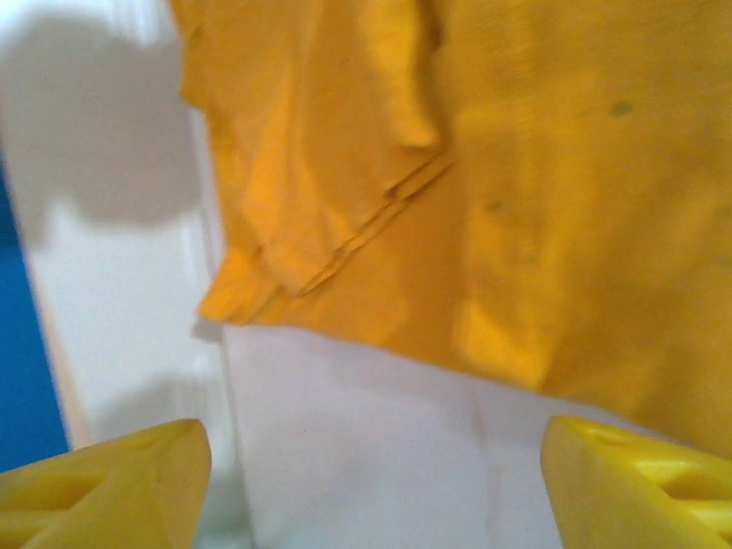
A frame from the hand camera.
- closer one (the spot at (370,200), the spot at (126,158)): the spot at (370,200)
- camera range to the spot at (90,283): 35.7cm
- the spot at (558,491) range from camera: 8.7cm
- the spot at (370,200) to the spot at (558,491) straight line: 12.4cm
